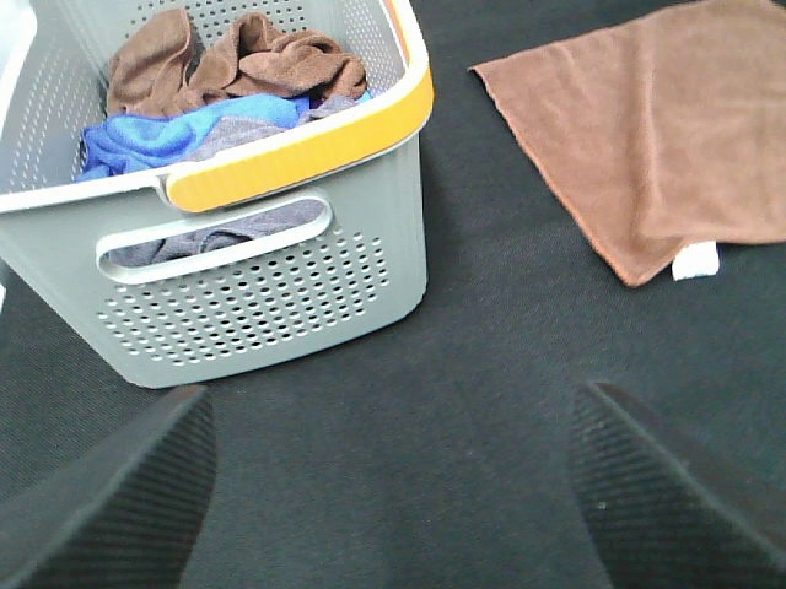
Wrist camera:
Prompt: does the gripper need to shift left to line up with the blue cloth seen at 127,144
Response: Yes.

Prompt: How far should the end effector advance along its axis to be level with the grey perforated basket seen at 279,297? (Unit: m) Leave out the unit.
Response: 0.236

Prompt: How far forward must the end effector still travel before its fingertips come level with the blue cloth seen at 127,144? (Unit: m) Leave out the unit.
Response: 0.377

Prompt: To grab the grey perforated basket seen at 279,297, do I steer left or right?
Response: left

